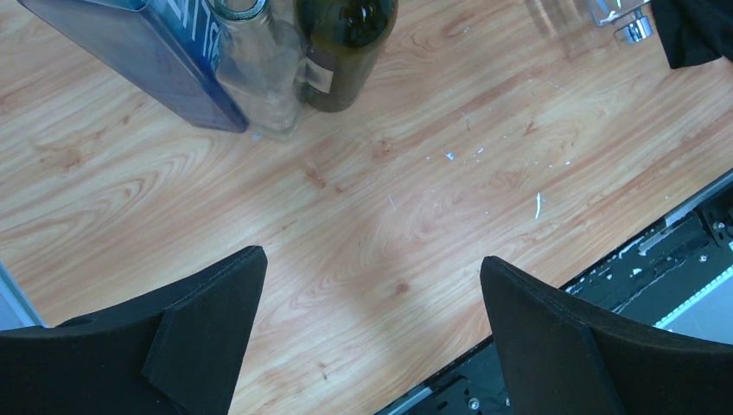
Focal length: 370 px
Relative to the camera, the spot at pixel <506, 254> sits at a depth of 48.1 cm.
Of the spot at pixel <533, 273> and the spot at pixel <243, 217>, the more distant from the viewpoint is the spot at pixel <533, 273>.
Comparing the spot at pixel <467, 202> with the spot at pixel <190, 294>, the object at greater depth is the spot at pixel <467, 202>.
